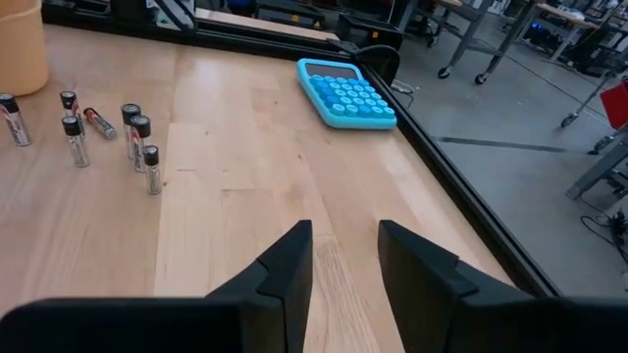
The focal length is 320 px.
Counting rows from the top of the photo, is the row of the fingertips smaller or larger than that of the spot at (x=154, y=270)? smaller
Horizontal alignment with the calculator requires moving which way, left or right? right
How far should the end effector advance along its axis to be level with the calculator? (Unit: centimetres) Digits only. 31.4
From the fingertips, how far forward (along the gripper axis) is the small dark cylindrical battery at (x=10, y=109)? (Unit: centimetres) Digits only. 14.4
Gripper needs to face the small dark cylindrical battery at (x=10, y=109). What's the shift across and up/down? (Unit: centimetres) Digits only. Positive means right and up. -24.0, 2.1
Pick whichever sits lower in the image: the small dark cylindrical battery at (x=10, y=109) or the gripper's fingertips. the gripper's fingertips
